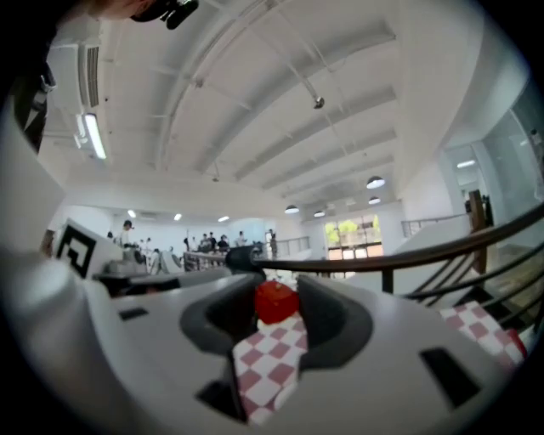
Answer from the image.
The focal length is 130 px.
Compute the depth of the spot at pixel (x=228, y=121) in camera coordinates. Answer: ~2.365 m
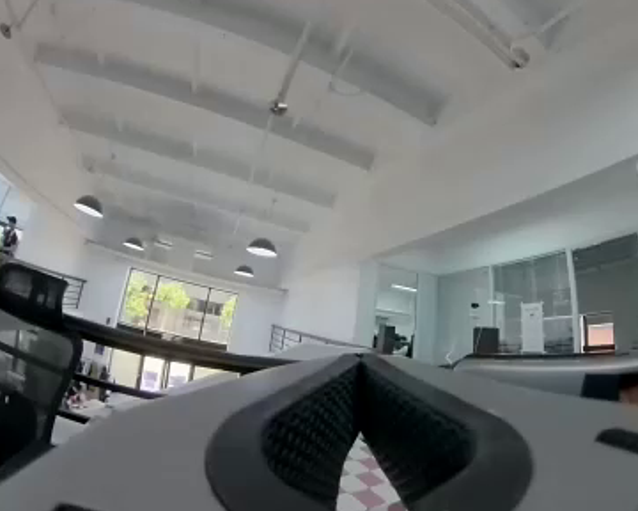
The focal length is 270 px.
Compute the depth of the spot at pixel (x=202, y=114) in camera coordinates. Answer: ~3.500 m
